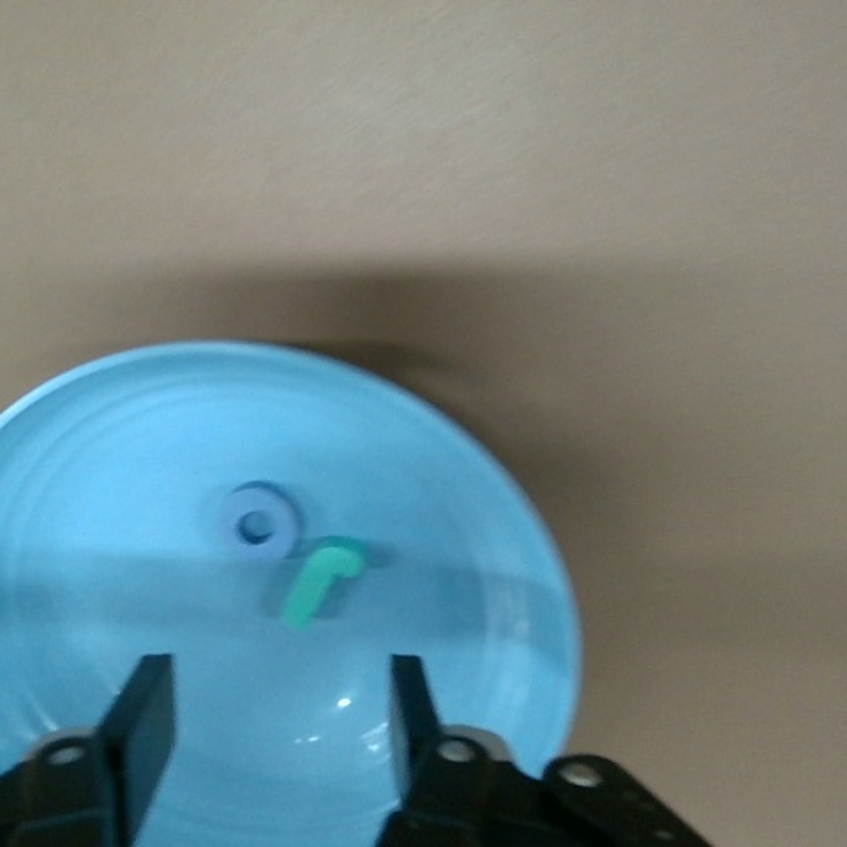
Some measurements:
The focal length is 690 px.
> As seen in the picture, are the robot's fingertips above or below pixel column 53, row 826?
above
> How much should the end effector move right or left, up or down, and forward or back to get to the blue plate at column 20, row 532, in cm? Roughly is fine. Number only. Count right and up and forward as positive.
[-8, +3, +5]
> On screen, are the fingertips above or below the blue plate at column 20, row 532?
below
